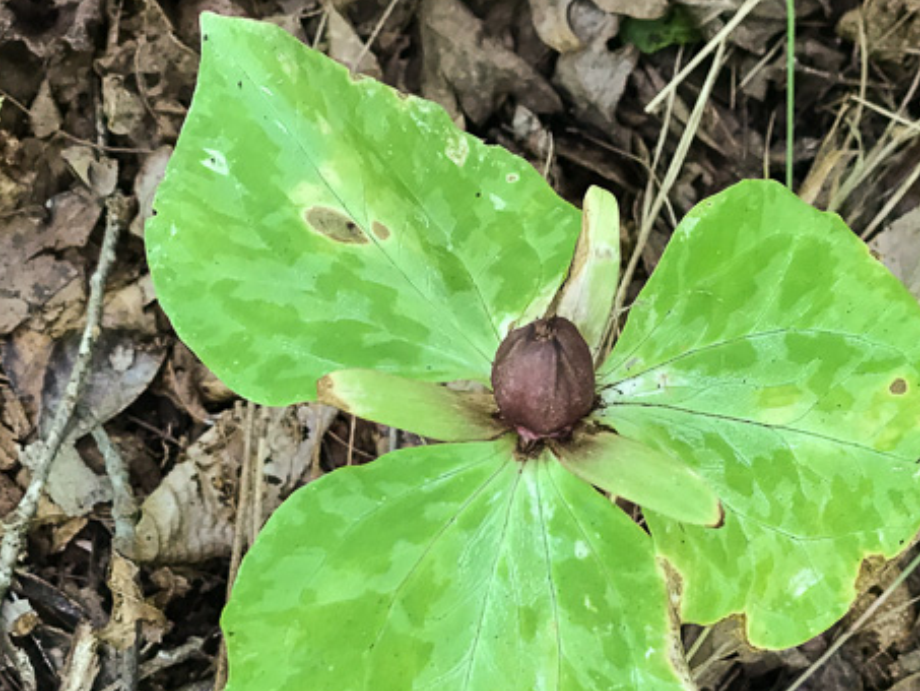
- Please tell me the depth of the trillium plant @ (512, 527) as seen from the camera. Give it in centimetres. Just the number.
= 27.2
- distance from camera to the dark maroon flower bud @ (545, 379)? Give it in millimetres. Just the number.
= 256
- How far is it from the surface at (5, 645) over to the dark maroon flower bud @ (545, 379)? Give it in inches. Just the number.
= 5.9
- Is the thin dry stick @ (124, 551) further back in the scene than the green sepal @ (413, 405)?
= yes
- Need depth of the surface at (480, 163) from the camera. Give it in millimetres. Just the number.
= 278
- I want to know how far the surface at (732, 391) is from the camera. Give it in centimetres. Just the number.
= 27.7
